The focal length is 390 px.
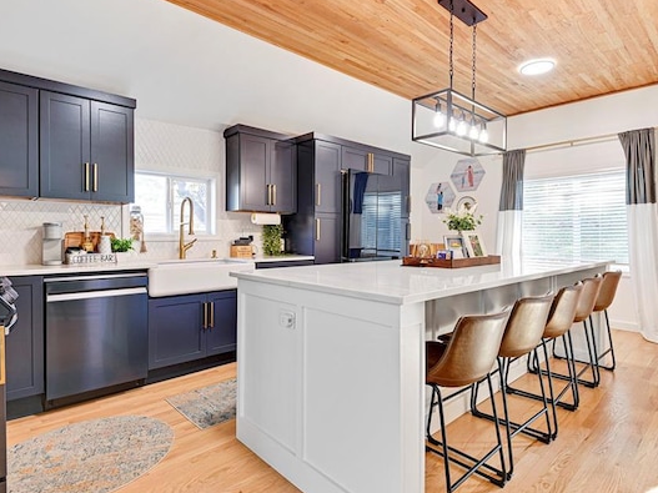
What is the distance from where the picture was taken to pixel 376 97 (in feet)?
15.9

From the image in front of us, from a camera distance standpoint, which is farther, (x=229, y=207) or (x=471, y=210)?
(x=229, y=207)

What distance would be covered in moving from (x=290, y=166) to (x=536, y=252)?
3626 millimetres

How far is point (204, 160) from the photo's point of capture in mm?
4264

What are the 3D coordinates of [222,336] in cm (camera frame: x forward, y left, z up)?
(365, 98, -83)

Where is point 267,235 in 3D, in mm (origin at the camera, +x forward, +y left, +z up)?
(4764, 740, 138)

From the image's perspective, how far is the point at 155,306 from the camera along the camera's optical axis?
10.5 ft

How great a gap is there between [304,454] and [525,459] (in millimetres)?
1200

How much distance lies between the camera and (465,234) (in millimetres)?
2825

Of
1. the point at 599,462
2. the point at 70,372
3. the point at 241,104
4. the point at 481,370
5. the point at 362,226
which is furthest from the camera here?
the point at 362,226

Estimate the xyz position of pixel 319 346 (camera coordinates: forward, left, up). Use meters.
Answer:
(1.79, 0.04, -0.45)

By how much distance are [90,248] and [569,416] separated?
3838 millimetres

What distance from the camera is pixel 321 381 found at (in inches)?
69.9

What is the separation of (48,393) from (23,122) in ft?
6.23

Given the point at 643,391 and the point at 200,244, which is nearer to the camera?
the point at 643,391

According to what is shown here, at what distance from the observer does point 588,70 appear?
4062 millimetres

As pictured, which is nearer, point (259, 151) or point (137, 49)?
point (137, 49)

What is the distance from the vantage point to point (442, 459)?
2.13 m

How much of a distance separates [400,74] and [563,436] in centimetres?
363

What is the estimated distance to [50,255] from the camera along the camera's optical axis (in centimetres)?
324

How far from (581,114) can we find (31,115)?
19.2ft

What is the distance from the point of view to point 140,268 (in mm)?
3120

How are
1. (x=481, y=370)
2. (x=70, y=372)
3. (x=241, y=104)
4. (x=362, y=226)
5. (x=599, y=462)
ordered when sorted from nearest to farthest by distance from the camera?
(x=481, y=370) → (x=599, y=462) → (x=70, y=372) → (x=241, y=104) → (x=362, y=226)
